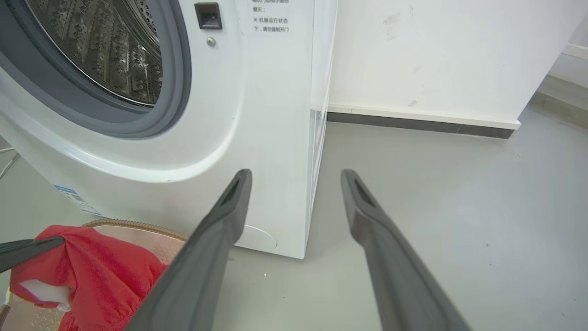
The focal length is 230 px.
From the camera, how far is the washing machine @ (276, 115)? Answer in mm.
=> Depth: 248mm.
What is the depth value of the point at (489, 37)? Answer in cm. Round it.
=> 62cm from the camera.
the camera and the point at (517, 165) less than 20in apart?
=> no
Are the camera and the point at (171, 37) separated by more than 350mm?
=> no
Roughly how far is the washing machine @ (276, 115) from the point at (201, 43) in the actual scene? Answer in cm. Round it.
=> It's about 10cm.
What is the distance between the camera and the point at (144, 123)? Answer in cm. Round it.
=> Close to 32cm.
